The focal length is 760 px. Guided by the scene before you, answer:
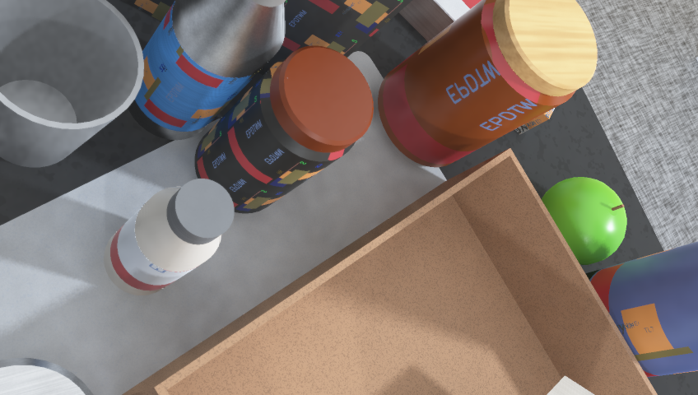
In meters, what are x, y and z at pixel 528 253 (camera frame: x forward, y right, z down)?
(0.564, 0.133, 0.042)

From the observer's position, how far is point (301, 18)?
1.562 ft

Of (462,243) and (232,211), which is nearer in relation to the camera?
(232,211)

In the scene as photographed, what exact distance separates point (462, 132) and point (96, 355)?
279 millimetres

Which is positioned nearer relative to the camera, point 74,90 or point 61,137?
point 61,137

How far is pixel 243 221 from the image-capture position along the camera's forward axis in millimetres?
498

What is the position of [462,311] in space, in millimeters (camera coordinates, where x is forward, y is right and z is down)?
(565, 84, 85)

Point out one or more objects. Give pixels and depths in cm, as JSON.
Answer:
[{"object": "bottle", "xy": [169, 236], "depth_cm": 37.3}, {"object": "jar", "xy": [286, 127], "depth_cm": 39.5}]

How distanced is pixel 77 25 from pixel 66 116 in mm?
67

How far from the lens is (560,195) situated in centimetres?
59.9

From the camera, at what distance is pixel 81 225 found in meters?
0.443

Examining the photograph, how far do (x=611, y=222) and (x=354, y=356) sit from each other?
23.3cm

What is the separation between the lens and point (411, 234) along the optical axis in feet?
1.845

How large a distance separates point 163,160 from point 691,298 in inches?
13.95

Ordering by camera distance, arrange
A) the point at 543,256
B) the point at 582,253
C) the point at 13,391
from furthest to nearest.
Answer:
the point at 582,253 → the point at 543,256 → the point at 13,391

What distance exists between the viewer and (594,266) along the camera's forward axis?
0.660 m

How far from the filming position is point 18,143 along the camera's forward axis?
0.395 metres

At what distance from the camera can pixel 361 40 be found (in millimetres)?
483
